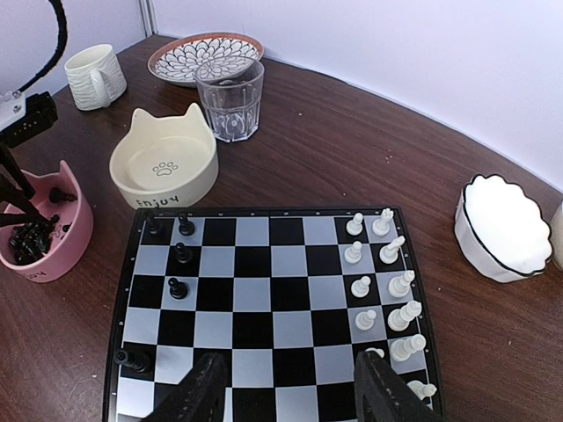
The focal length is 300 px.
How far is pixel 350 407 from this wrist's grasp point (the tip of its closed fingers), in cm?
14.8

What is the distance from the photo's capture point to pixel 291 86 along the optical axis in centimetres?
47.2

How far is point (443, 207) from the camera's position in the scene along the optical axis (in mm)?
335

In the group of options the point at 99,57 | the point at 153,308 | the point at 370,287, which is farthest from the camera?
the point at 99,57

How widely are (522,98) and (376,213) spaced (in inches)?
13.40

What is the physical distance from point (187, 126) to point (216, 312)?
0.232 meters

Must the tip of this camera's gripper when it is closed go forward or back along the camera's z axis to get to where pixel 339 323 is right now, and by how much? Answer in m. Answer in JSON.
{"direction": "forward", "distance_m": 0.141}

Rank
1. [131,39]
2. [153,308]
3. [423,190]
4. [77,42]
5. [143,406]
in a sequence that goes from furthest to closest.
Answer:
[131,39], [77,42], [423,190], [153,308], [143,406]

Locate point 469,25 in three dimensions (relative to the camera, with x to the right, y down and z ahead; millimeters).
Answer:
(274, -273, 330)

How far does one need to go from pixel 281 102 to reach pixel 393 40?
21.6 centimetres

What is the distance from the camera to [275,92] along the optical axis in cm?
45.7

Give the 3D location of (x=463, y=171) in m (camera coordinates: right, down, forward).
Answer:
(0.254, -0.053, 0.376)

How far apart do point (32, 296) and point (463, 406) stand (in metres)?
0.447

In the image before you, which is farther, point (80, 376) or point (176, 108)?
point (176, 108)

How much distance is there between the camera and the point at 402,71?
446 mm

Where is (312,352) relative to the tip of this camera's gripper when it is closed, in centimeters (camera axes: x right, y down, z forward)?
(2.0, 5.9, 12.6)

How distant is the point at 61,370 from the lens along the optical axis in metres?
0.196

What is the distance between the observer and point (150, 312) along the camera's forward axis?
228mm

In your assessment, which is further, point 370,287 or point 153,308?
point 370,287

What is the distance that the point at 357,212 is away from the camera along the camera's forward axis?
30.2 centimetres

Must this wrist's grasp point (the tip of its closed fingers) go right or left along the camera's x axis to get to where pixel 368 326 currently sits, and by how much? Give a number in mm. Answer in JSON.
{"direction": "right", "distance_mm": 66}

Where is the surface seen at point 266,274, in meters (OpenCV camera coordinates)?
(-0.017, 0.058, 0.257)

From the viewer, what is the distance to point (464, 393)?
20.6cm

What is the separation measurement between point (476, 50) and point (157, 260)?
51.2cm

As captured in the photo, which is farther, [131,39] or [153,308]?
[131,39]

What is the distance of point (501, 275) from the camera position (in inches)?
9.90

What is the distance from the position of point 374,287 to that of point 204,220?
0.173 meters
